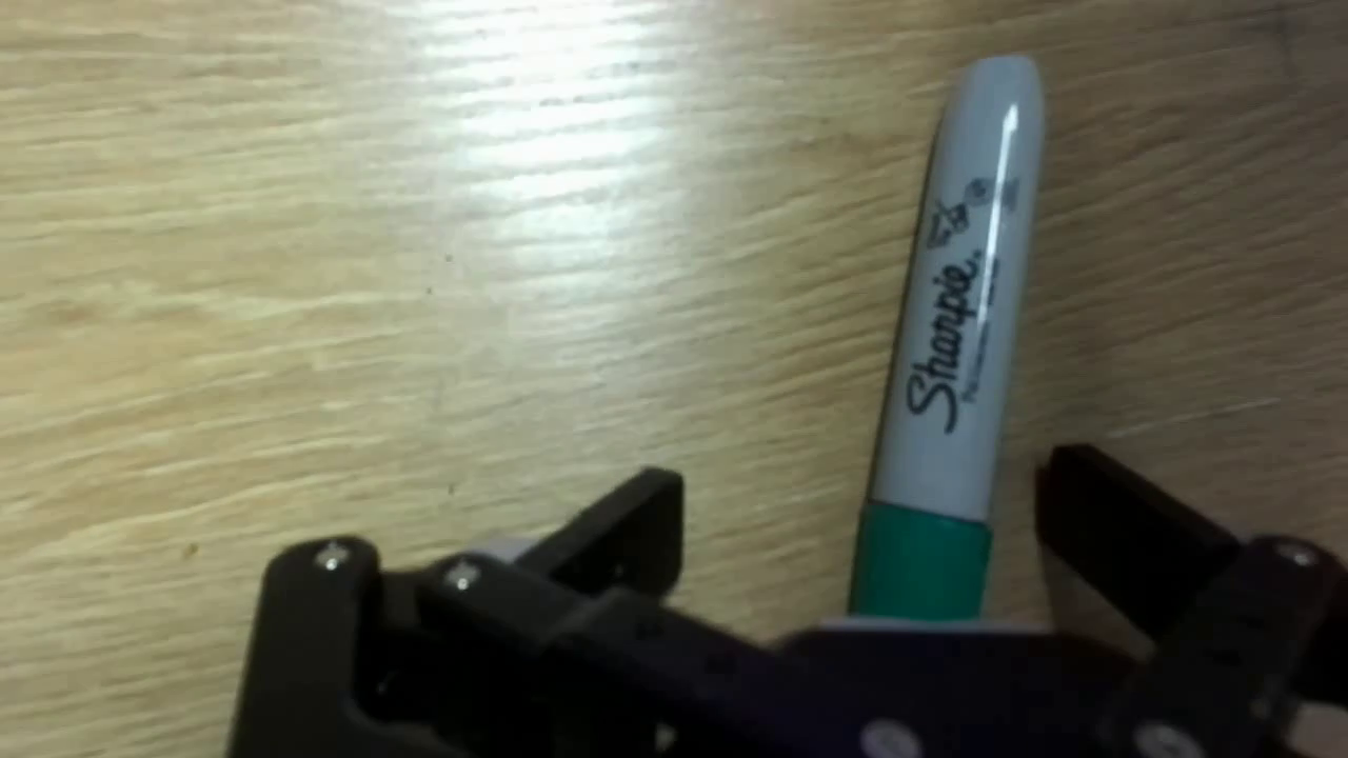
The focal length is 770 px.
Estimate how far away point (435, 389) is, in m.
0.14
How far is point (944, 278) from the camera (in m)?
0.14
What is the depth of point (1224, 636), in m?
0.09
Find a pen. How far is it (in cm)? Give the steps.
Location: (924, 535)
Edge pixels: (898, 329), (1013, 345)
Apparent size = √((1013 − 898)² + (345 − 329)²) = 116 px
True size ≈ 2.0 cm
Depth = focal length × true size ÷ apparent size = 770 × 2.0 ÷ 116 = 13.3 cm
